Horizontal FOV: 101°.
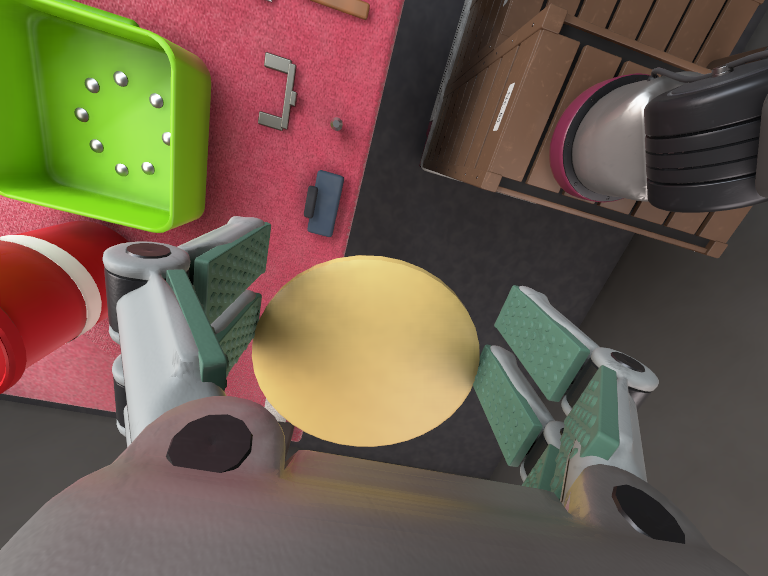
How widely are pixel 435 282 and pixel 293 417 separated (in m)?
0.092

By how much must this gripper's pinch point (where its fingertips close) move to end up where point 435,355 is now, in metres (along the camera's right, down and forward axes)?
(0.023, 0.017, 0.008)

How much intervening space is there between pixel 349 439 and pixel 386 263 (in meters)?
0.092

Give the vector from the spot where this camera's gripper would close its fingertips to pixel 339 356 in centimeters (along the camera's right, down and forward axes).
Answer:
(-1.8, 1.8, 0.7)

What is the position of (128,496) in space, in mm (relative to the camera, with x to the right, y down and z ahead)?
(-22, 18, 27)

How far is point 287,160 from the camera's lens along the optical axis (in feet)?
1.925

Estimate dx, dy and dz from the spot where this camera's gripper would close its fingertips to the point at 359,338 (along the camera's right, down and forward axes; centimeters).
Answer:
(-0.9, 0.9, 0.3)

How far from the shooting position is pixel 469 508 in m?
0.037

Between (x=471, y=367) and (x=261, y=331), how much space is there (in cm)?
9.1

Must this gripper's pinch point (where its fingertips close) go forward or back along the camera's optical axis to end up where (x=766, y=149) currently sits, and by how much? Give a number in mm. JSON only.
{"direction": "forward", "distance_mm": 154}

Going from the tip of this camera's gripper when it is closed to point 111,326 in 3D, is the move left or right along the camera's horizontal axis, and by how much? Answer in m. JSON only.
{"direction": "left", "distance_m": 0.061}

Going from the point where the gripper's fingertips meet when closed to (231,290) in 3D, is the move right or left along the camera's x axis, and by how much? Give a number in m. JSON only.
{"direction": "left", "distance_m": 0.045}

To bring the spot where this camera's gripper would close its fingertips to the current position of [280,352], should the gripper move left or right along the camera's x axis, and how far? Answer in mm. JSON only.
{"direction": "left", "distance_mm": 43}

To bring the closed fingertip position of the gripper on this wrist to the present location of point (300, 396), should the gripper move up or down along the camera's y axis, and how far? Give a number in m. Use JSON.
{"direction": "down", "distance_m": 0.038}

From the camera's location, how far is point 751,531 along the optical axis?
2.918 ft

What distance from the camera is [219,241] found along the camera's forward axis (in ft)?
0.288

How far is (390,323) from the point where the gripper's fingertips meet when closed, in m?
0.004

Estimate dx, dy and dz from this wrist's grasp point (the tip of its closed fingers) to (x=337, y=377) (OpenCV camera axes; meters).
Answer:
(-0.020, 0.028, 0.011)

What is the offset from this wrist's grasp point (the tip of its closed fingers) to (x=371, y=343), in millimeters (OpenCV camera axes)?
(-4, 12, 4)

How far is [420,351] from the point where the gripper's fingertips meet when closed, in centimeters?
2.3
